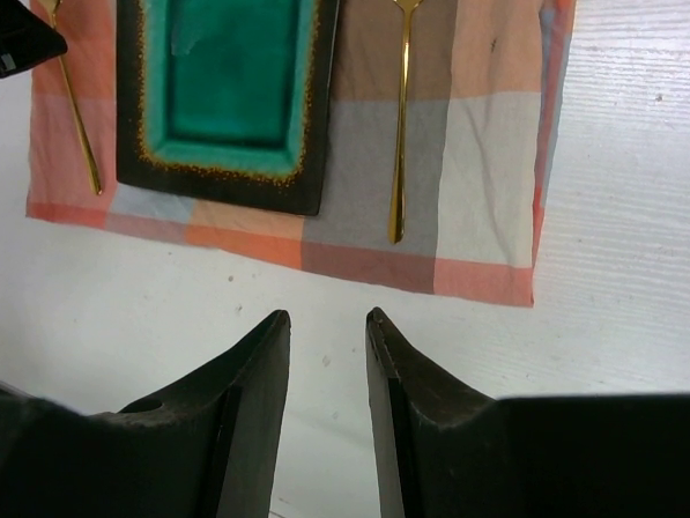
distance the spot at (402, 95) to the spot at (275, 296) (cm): 18.3
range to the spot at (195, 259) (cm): 40.3
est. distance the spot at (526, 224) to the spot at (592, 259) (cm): 4.5
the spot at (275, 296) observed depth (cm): 37.4
